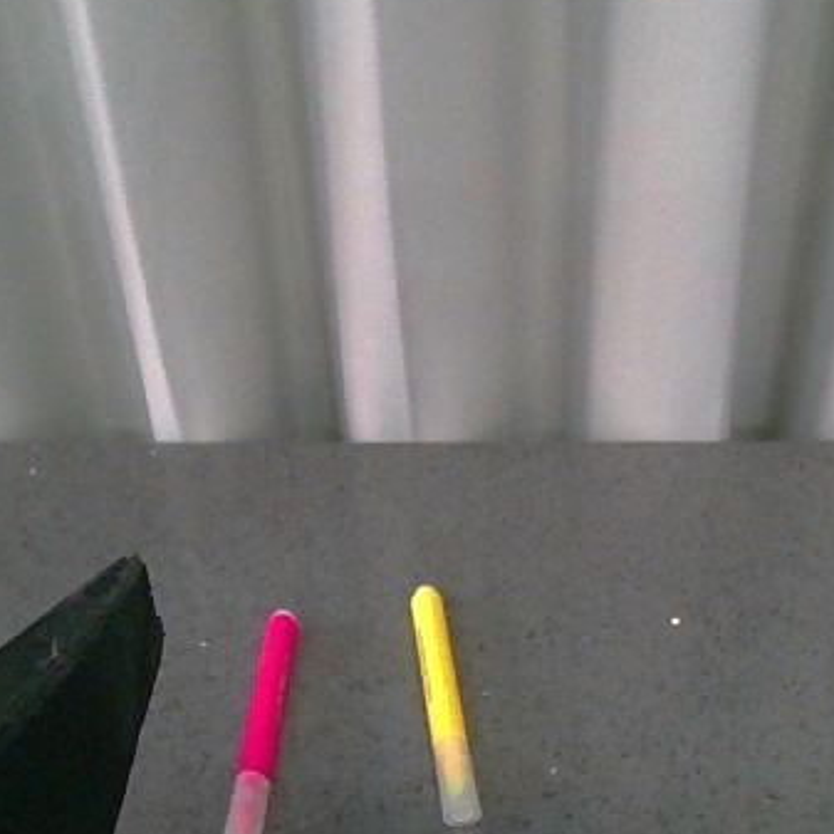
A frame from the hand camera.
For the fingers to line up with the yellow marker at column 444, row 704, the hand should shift 1.8 cm left.
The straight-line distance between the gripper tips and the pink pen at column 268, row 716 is 37.8 cm.
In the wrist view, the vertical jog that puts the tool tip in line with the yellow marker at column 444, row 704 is 28.5 cm down.
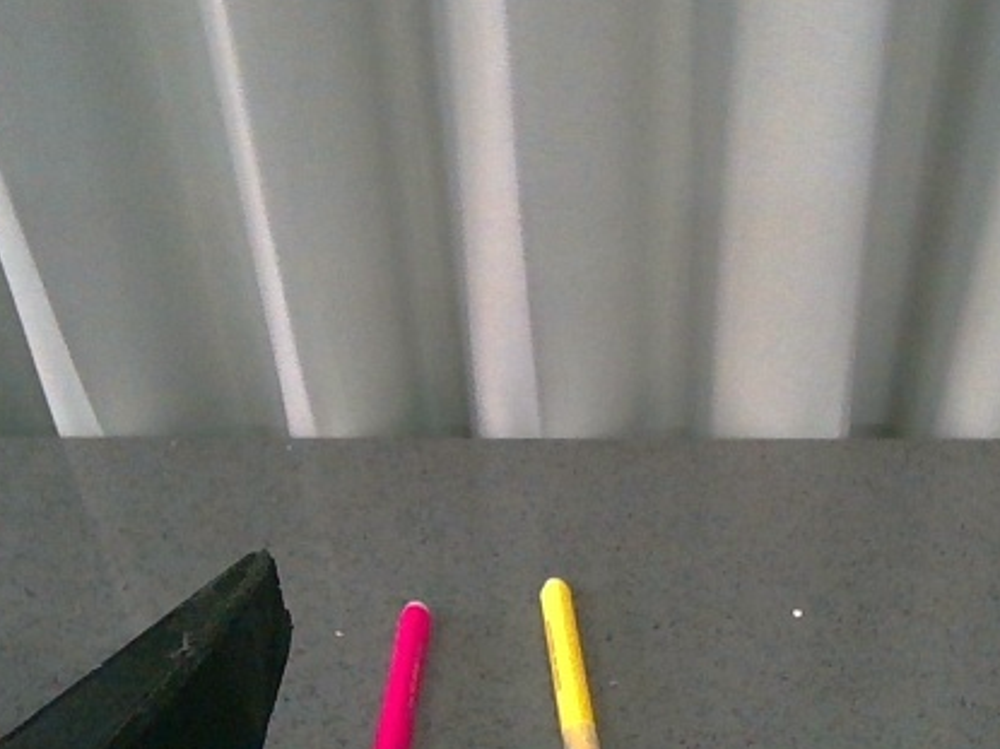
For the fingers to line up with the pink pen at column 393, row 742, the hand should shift 9.3 cm left.
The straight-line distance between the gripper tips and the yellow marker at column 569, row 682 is 37.2 cm.
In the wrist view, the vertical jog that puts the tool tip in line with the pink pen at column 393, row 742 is 28.6 cm down.
